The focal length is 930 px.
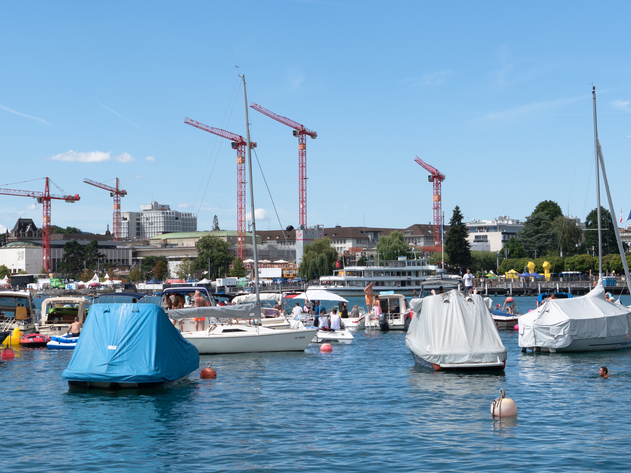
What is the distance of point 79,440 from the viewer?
2482 cm

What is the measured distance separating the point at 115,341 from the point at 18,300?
39.5 m

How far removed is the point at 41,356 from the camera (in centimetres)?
5269

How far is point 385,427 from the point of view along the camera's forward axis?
88.8 ft

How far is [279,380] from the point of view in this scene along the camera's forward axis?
40098 mm

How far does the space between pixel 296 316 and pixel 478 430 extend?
40.8 metres

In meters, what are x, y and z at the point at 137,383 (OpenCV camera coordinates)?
(-6.75, 5.56, 35.21)

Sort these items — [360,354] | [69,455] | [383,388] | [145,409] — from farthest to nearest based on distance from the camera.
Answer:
[360,354] > [383,388] > [145,409] > [69,455]

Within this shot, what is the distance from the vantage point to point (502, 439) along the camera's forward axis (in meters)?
25.1

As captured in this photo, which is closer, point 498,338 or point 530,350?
point 498,338

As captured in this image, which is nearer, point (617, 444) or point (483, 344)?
point (617, 444)

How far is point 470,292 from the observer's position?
50967 millimetres

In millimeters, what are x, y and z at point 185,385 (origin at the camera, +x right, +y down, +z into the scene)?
(-5271, 6062, 37797)

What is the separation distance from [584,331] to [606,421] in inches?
987

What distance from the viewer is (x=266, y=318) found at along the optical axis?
58576 millimetres

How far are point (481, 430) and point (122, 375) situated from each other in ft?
48.2

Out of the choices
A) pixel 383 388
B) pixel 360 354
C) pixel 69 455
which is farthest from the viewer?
pixel 360 354

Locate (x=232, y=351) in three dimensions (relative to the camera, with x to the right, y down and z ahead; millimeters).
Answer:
(-4631, 6358, 51601)

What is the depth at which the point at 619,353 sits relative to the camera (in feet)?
173

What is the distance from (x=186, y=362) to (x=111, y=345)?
130 inches

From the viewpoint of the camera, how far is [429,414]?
29.6 metres

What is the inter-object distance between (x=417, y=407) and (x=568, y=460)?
943 centimetres

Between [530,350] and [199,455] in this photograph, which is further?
[530,350]
